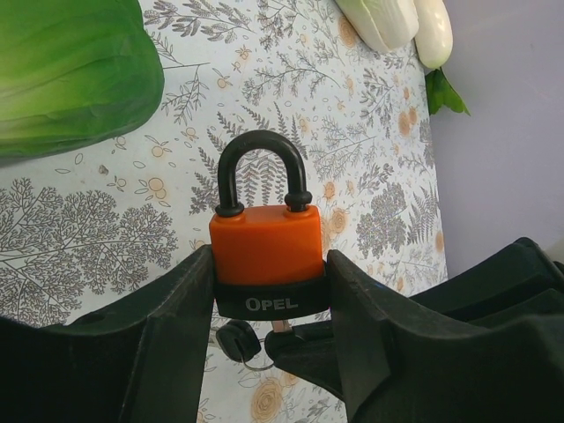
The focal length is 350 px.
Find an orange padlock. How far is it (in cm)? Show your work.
Position in the image: (267, 250)
Edges: (258, 130), (273, 320)
Size in the image = sqrt((273 - 258)^2 + (320 - 130)^2) = 191 px
Actual size ≈ 7.1 cm
Depth = focal length * actual size / size in the image = 350 * 7.1 / 191 = 13.0 cm
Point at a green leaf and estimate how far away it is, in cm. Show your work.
Position in the image: (441, 94)
Edges: (428, 105), (454, 91)
Size in the image = sqrt((454 - 428)^2 + (105 - 91)^2) = 30 px
Actual size ≈ 4.9 cm
Depth = focal length * actual size / size in the image = 350 * 4.9 / 30 = 57.2 cm
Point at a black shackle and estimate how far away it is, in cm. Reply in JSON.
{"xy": [298, 197], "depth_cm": 12.6}
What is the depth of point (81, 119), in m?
0.17
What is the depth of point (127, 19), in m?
0.19
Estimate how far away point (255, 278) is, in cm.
13.1
